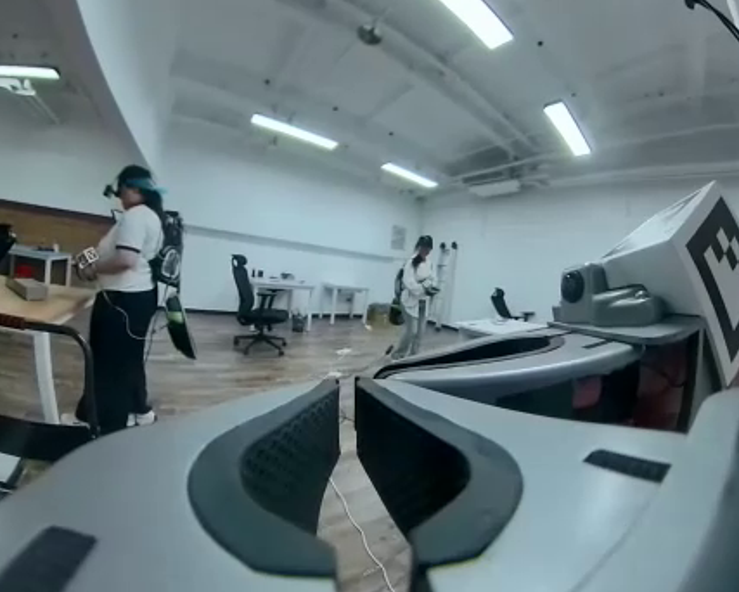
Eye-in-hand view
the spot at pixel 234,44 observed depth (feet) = 6
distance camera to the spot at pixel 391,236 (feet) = 20
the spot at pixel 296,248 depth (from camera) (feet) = 16
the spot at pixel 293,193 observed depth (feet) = 15
